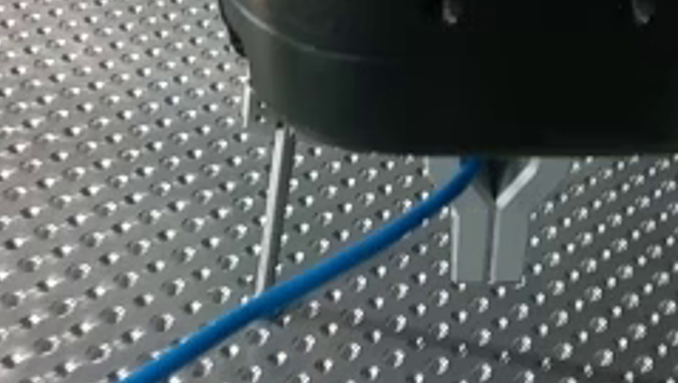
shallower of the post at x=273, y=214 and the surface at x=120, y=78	The post at x=273, y=214
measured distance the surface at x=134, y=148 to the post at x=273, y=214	13 centimeters
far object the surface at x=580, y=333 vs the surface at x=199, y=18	The surface at x=199, y=18
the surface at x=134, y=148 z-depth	45 centimeters
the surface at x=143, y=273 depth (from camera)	39 centimeters
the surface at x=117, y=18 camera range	53 centimeters
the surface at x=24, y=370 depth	35 centimeters
